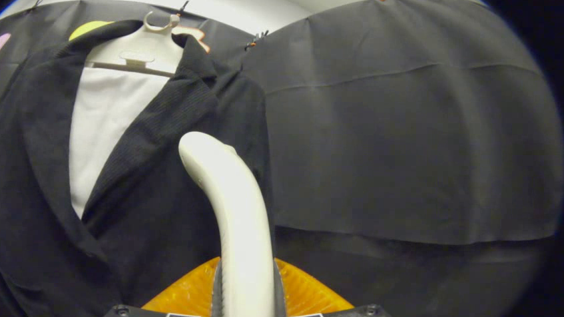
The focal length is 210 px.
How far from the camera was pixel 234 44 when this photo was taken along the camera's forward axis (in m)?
0.750

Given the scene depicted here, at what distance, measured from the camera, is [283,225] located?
0.485 meters

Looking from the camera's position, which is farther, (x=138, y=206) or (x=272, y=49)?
(x=272, y=49)

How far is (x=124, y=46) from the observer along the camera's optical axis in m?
0.190

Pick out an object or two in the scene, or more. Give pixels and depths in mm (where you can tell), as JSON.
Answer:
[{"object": "dark wall", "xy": [405, 118], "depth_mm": 342}, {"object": "pale hanger", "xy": [139, 54]}, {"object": "white shirt", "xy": [106, 124], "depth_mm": 168}, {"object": "jacket", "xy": [112, 198], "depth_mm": 153}]

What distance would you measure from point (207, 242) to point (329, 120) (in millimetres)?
372

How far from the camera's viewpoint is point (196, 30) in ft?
2.024

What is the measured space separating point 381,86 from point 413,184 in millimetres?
226

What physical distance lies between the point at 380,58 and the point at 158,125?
45.2 centimetres

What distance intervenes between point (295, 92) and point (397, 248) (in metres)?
0.473

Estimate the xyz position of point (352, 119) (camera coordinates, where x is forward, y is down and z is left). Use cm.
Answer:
(42.2, -9.3, -14.7)

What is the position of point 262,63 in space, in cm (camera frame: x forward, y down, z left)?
(67.5, -37.9, 5.7)

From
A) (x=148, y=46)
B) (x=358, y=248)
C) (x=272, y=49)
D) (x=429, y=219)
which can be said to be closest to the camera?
(x=148, y=46)

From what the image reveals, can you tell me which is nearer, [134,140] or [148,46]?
[134,140]

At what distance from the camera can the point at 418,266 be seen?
0.270 m

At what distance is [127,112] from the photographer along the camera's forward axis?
0.183 metres

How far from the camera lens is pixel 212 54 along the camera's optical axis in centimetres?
68.1

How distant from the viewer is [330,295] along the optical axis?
8.1 centimetres
